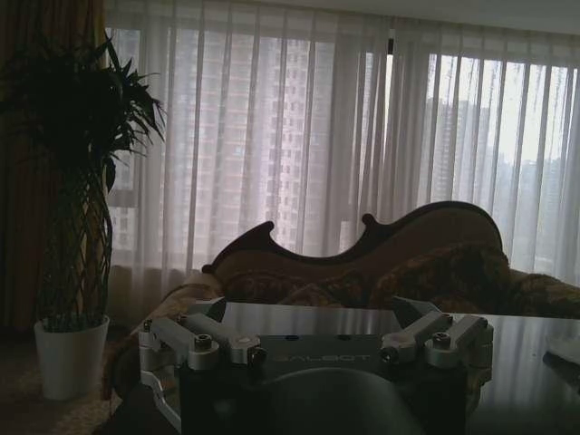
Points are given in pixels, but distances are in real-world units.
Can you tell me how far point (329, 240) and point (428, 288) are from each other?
954 mm

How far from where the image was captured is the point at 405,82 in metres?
2.579

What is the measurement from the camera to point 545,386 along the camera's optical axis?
1.522 ft

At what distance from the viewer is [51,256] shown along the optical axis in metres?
1.674

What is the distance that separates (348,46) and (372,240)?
4.702ft

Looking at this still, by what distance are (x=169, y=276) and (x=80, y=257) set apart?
2.327 feet

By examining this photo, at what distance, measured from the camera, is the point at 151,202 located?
2488 millimetres

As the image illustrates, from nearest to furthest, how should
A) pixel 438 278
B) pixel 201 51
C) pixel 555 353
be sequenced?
pixel 555 353, pixel 438 278, pixel 201 51

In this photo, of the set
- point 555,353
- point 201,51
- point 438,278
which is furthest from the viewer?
point 201,51

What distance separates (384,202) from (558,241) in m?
1.399

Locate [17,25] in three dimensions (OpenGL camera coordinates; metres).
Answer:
(-1.666, 1.199, -2.169)

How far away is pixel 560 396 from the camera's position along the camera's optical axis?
1.441 feet

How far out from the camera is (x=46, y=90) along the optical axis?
1595 millimetres

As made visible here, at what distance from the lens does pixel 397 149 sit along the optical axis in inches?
102.26

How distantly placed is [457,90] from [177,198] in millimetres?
2173

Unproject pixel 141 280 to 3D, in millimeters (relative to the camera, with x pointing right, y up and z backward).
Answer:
(-1051, -410, -2510)

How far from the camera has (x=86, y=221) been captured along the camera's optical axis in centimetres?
181.3

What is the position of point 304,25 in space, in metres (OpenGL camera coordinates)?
(0.091, 1.367, -2.469)

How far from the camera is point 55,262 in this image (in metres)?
1.741

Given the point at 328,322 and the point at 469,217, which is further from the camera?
the point at 469,217

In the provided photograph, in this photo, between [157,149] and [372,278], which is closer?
[372,278]

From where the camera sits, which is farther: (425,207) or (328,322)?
(425,207)

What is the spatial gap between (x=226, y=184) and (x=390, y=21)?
1.650m
